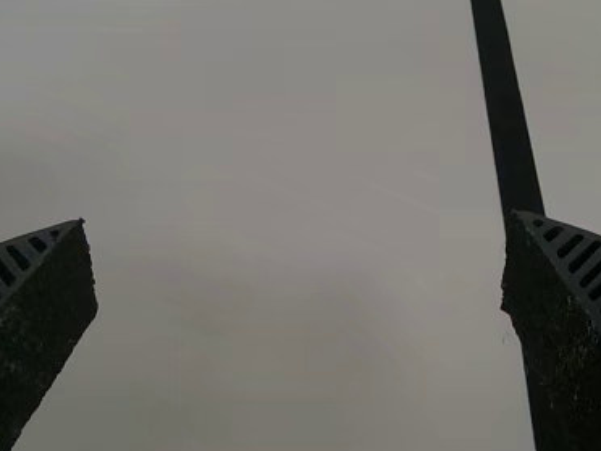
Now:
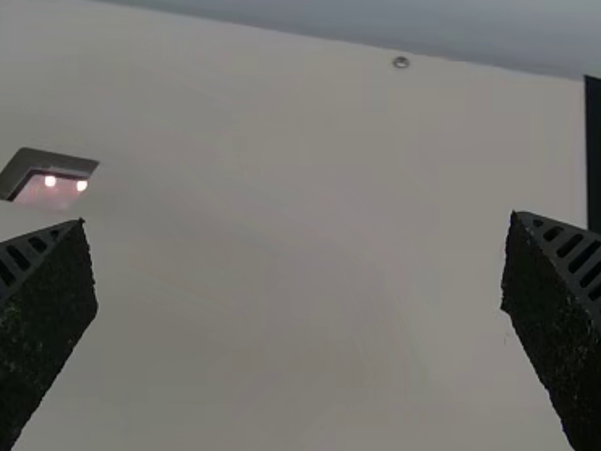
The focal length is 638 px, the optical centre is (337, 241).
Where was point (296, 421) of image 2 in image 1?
[216, 307]
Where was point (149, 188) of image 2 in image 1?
[36, 122]
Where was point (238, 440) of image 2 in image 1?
[158, 335]
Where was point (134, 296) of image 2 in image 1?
[33, 222]
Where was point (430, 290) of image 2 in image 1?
[337, 170]
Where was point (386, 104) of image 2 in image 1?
[273, 13]
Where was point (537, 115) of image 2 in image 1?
[423, 3]
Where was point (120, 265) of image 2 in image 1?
[14, 197]
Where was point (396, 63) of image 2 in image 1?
out of view
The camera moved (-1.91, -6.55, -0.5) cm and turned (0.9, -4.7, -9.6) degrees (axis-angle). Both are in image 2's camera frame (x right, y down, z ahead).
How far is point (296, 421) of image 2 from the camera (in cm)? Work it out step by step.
In image 1: (216, 307)
Lens distortion: small
With the camera's turn undone = (216, 307) rotated by (-0.9, 4.7, 9.6) degrees = (259, 300)
Parallax in y = 300 - 421 = -121 px
Pixels from centre = 300 - 241 = 59 px
Depth = (focal length * move down - pixels from centre * move ahead) / parallax = (638 * (-6.55) - 59 * (-0.5)) / (-121) = (-4178.9 - (-29.5)) / (-121) = -4149.4 / (-121) = 34.3 cm
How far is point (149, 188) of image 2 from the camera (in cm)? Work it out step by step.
In image 1: (36, 122)
Lens distortion: small
With the camera's turn undone = (36, 122) rotated by (-0.9, 4.7, 9.6) degrees = (120, 94)
Parallax in y = 94 - 188 = -94 px
Pixels from centre = 94 - 241 = -147 px
Depth = (focal length * move down - pixels from centre * move ahead) / parallax = (638 * (-6.55) - (-147) * (-0.5)) / (-94) = (-4178.9 - 73.5) / (-94) = -4252.4 / (-94) = 45.2 cm
